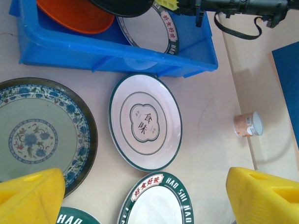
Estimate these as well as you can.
* **TCP to the grey-patterned plate located at (146, 121) along tool axis:** 9.6 inches.
